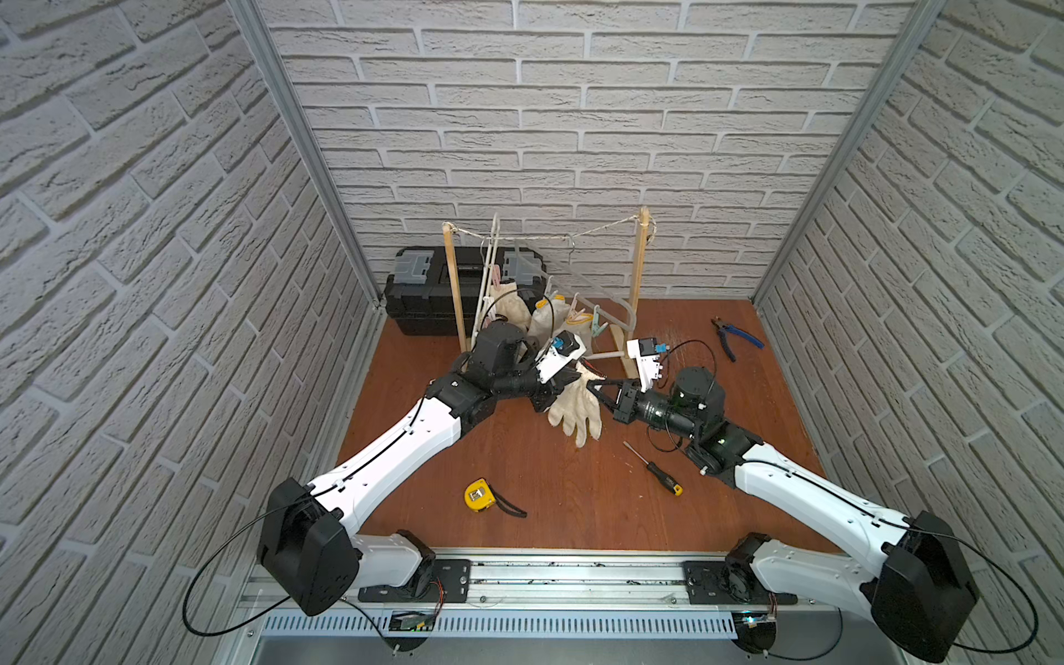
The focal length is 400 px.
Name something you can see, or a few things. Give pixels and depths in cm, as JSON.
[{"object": "blue handled pliers", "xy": [724, 329], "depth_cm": 114.7}, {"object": "yellow tape measure", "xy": [479, 494], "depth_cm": 83.2}]
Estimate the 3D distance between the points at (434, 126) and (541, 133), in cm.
23.7
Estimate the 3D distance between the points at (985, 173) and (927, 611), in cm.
63.6
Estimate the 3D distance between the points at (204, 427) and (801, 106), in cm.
127.0
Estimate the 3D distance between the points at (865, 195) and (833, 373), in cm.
39.7
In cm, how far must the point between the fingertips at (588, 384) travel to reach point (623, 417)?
10.6
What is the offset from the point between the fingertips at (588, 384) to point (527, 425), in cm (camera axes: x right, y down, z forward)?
-12.2, 12.5, 22.3
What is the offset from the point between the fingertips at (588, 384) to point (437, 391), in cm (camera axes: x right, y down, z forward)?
-22.7, -1.3, -18.3
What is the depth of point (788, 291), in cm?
112.5
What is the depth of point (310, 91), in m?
0.824
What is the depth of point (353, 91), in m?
0.829
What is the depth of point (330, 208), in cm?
99.6
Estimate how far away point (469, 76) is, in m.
0.801
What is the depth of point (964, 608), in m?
0.424
